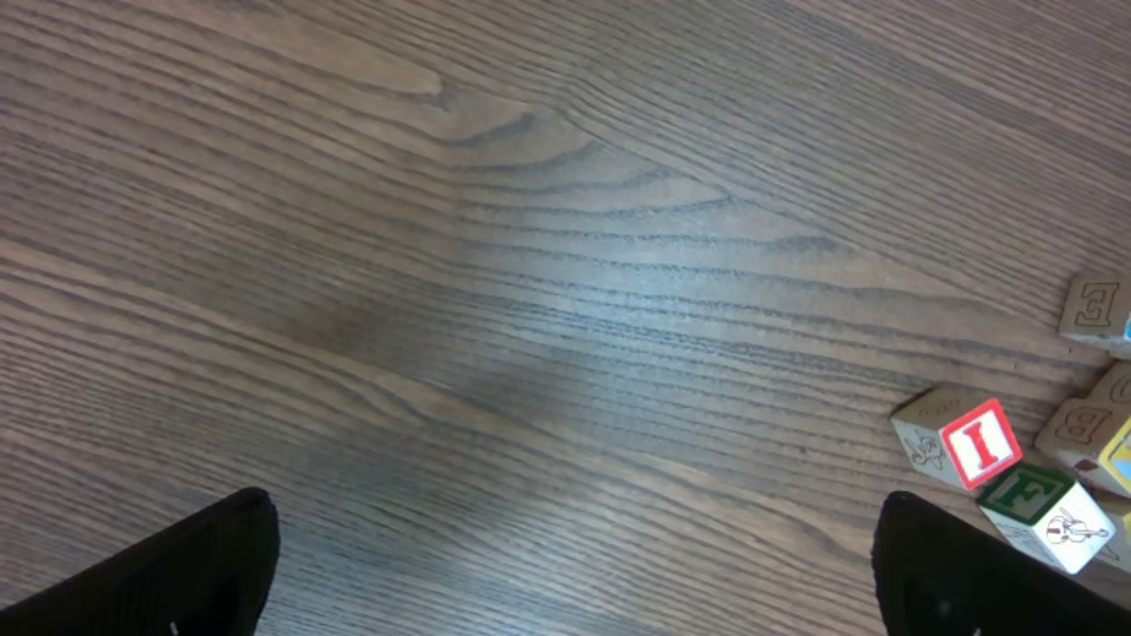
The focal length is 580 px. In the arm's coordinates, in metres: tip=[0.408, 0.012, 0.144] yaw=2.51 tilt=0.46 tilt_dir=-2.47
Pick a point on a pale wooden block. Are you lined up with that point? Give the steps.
Pale wooden block: at (951, 424)
Going straight down, the gripper lands at: (518, 395)
Error right in the image ≈ 0.178 m
Error up in the image ≈ -0.010 m
Image right, in the arm's axes = (cos(yaw), sin(yaw)) = (cos(2.51), sin(2.51)) = (-0.807, 0.590)
Image up, in the arm's axes = (-sin(yaw), cos(yaw)) = (-0.590, -0.807)
Move = error right * image right + error up * image up = 0.178 * (-0.807, 0.590) + (-0.010) * (-0.590, -0.807) = (-0.138, 0.113) m
New position = tip + move = (0.408, 0.012) + (-0.138, 0.113) = (0.270, 0.125) m
Length of the move = sqrt((-0.138)^2 + 0.113^2) = 0.178 m
Lined up (within 0.02 m)? 0.178 >= 0.02, so no
